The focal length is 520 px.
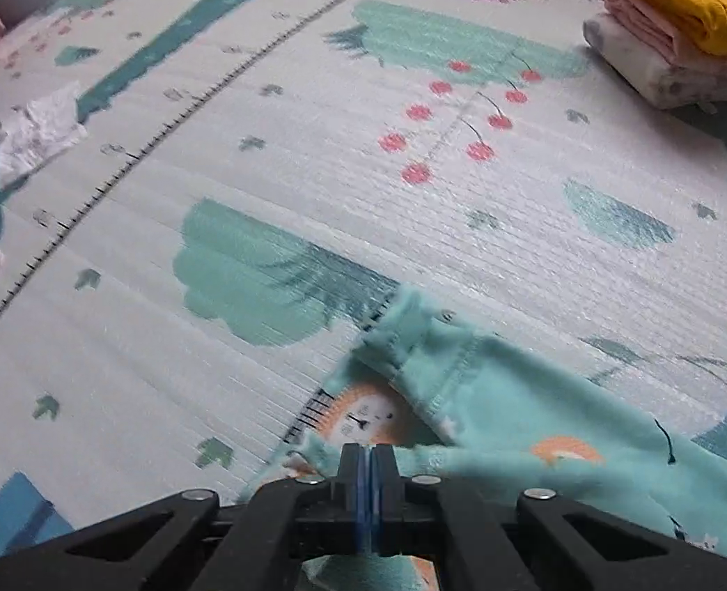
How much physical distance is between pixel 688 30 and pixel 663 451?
1.393 feet

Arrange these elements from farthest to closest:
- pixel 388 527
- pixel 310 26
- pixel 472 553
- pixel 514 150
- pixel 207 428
1. pixel 310 26
2. pixel 514 150
3. pixel 207 428
4. pixel 388 527
5. pixel 472 553

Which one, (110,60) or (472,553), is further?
(110,60)

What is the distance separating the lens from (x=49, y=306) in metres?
0.372

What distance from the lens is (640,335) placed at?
0.329 metres

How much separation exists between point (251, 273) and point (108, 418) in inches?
5.81

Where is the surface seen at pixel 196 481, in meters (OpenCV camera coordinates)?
(-0.103, 0.113, 0.292)

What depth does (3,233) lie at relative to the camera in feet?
1.401

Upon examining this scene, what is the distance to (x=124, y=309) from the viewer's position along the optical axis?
366 mm

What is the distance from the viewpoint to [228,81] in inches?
20.53

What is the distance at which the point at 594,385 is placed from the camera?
0.936 feet

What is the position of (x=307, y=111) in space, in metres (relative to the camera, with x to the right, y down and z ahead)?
(-0.054, -0.179, 0.479)

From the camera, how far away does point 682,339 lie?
1.066ft

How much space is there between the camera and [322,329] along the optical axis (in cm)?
34.5

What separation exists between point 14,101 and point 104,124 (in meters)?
0.233

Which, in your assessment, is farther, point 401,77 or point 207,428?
point 401,77

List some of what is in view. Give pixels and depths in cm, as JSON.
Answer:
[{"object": "crumpled white paper", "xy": [37, 127], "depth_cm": 51.7}, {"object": "play mat", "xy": [292, 180], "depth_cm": 42.6}, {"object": "yellow garment", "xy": [696, 19], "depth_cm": 38.5}]

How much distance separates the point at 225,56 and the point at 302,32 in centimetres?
9.8
